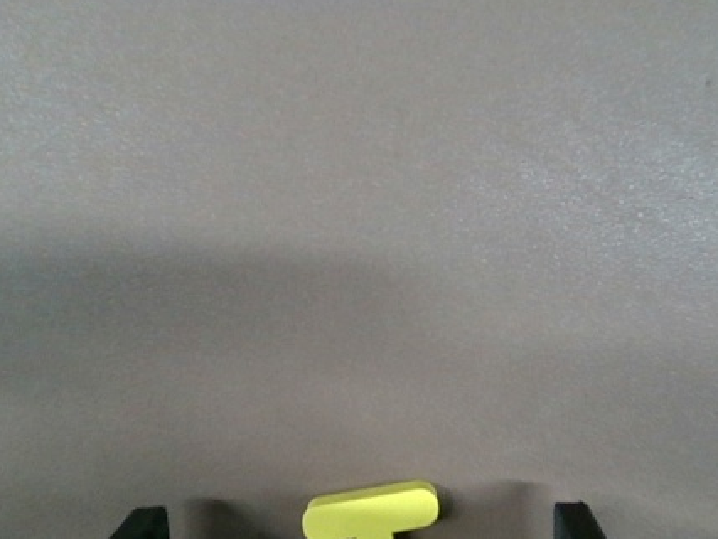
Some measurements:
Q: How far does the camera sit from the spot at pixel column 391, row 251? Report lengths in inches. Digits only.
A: 6.2
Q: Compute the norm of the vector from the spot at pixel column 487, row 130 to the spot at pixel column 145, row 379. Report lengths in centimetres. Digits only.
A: 10.3
